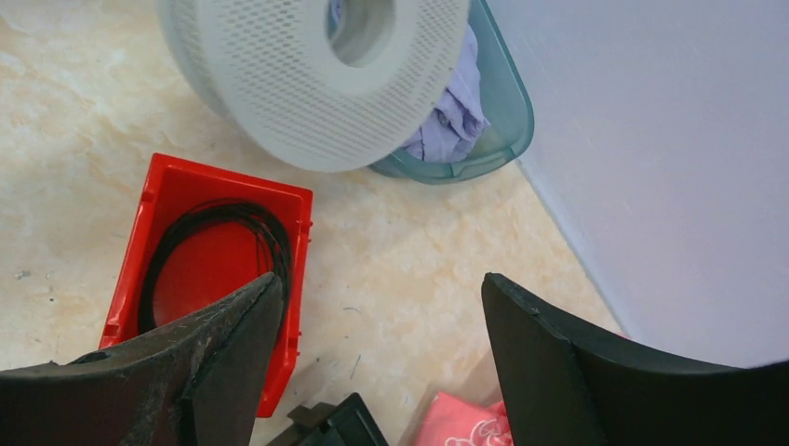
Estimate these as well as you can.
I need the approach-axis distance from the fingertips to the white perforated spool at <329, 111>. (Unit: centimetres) 14.3 cm.
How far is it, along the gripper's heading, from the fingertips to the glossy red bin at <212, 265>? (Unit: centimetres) 12.0 cm.
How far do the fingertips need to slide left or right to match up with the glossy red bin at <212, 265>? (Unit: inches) Left by 6.1 in.
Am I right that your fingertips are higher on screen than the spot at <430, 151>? No.
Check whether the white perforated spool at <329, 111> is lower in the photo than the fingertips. No.
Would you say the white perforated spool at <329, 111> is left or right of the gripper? Left.
